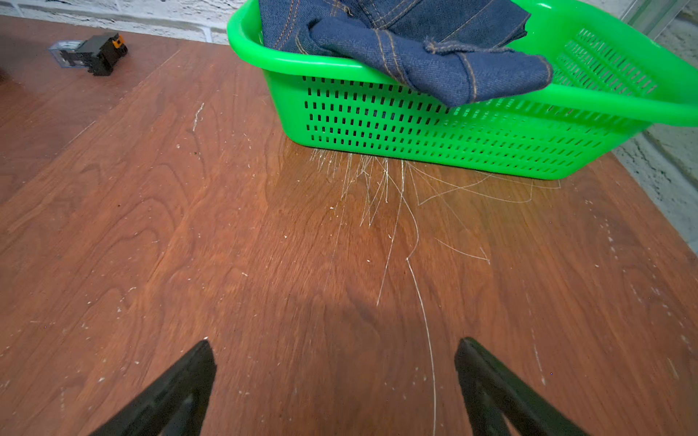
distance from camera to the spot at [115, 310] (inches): 6.1
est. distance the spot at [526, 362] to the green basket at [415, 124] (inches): 6.8
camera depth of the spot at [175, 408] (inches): 2.9
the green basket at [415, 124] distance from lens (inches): 8.2
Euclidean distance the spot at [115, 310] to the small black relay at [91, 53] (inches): 13.1
